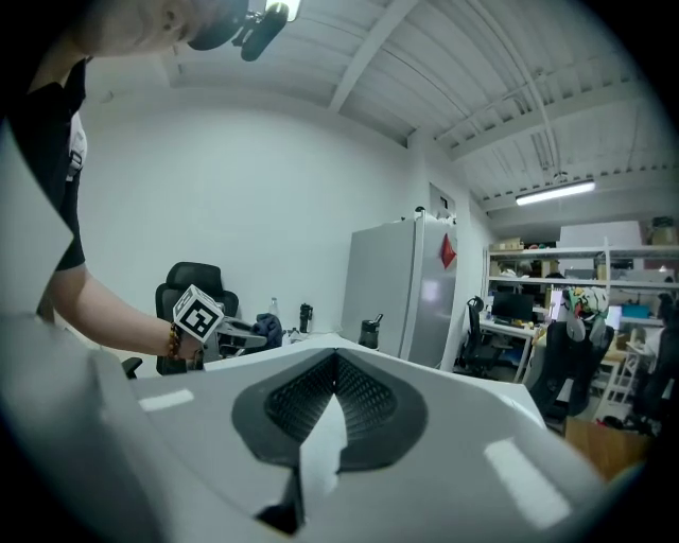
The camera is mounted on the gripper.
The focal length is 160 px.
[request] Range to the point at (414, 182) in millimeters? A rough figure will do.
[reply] 1412 millimeters.
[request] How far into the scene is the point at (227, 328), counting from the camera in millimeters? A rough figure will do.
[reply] 287 millimeters.
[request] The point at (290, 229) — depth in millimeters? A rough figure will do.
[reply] 1059 millimeters.
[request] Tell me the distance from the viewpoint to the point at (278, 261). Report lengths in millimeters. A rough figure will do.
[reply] 1034 millimeters.
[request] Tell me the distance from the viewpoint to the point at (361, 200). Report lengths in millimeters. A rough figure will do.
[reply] 1269 millimeters.
